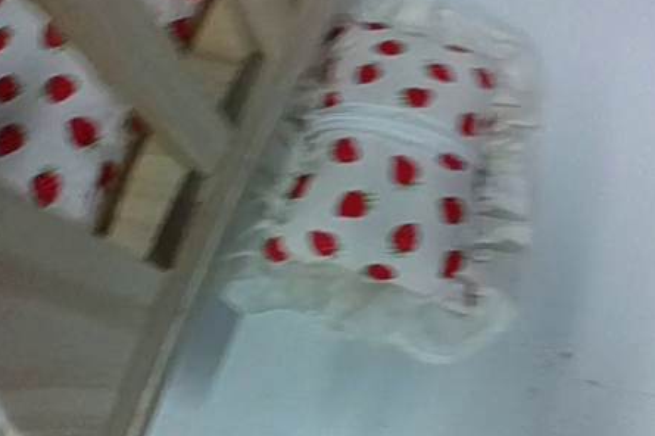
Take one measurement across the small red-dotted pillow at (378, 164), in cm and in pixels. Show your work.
True span ≈ 16.3 cm
Endpoints: (281, 139), (530, 205)
Span in the image = √((530 - 281)² + (205 - 139)²) = 258 px
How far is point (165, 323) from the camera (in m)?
0.223
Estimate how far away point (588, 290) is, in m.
0.305
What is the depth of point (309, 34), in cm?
27.7
